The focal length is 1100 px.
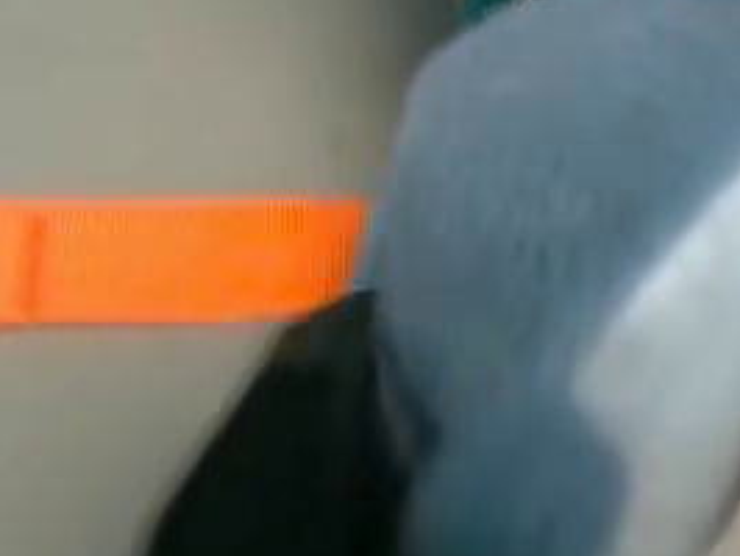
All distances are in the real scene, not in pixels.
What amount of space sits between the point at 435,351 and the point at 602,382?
1.9 centimetres

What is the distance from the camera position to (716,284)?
0.327ft

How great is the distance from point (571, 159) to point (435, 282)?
0.019 m

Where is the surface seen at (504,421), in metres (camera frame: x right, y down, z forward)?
(0.013, 0.014, 0.103)

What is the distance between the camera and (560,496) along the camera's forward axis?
102 mm

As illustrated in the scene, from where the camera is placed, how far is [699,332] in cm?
9.9

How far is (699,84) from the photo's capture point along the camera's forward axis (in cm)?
10.9

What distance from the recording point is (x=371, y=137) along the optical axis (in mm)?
226

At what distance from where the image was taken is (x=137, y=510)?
7.41 inches

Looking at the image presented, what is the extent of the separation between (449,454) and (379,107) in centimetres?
13.4

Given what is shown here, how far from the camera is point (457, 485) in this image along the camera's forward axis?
0.105 m

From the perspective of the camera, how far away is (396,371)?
11.3cm

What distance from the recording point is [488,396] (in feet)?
0.344

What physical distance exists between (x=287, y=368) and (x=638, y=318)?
0.034 metres

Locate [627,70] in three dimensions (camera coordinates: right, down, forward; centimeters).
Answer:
(2.7, -2.2, 11.2)

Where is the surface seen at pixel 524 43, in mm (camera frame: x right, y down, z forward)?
(17, -26, 121)

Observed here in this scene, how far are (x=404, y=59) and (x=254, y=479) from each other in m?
0.156
